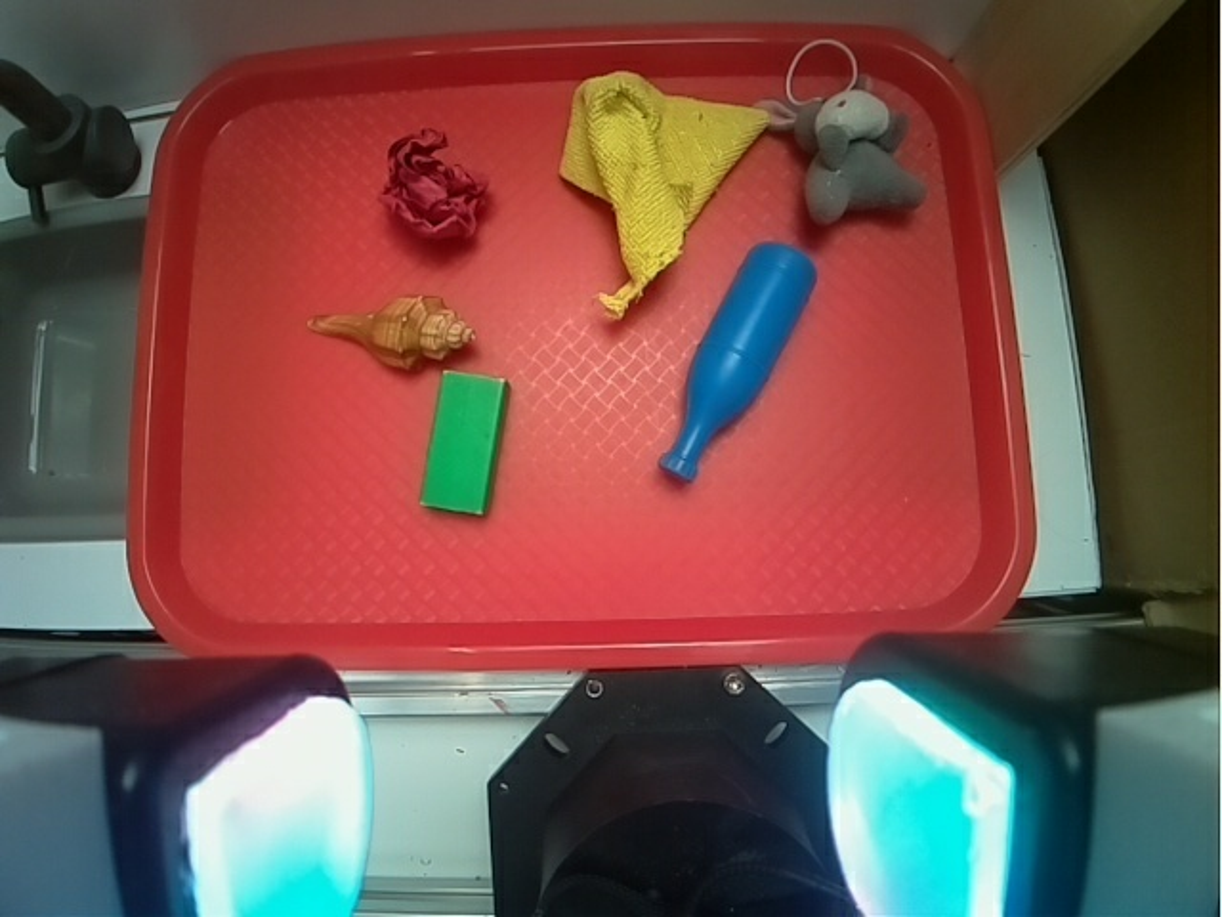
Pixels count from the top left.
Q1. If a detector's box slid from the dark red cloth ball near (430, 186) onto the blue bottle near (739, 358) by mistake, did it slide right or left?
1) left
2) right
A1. 2

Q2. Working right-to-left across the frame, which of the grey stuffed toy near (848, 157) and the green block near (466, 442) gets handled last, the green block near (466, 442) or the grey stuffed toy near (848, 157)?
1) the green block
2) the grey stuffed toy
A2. 1

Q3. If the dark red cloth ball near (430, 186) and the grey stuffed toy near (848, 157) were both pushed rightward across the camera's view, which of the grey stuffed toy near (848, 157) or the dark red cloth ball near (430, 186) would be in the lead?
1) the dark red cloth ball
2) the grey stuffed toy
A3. 2

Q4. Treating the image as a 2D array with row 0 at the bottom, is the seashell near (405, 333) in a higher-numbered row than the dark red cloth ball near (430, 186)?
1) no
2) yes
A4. 1

